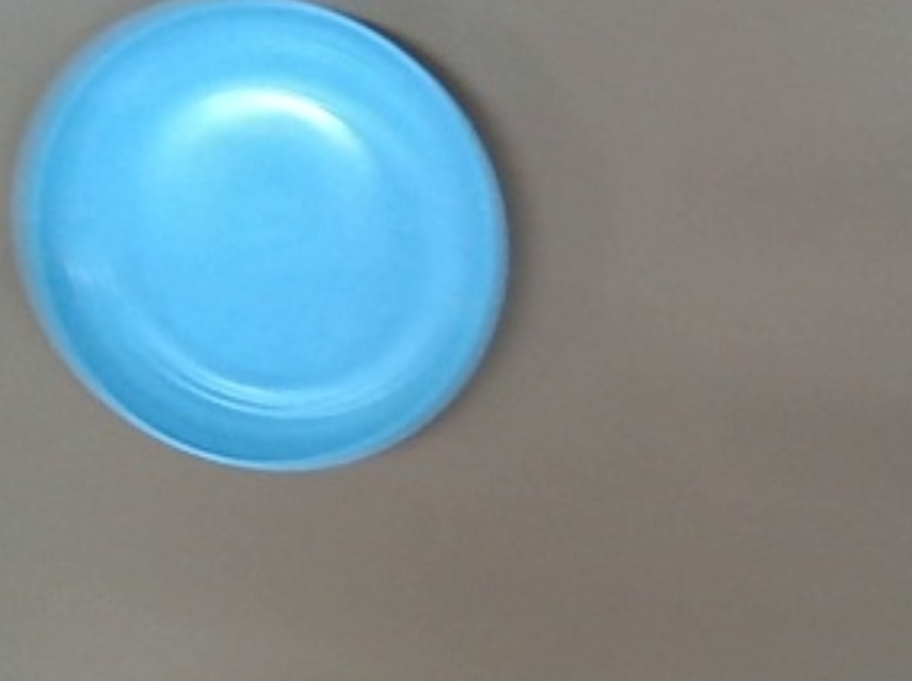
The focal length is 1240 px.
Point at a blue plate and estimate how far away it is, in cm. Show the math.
Position in the image: (264, 231)
Edges: (37, 119), (486, 343)
Span in pixels = sqrt((486 - 37)^2 + (343 - 119)^2) = 502 px
Actual span ≈ 20.3 cm
Depth = focal length * actual span / span in pixels = 1240 * 20.3 / 502 = 50.1 cm
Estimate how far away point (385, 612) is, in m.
0.587
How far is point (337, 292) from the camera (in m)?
0.540
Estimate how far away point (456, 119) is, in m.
0.498
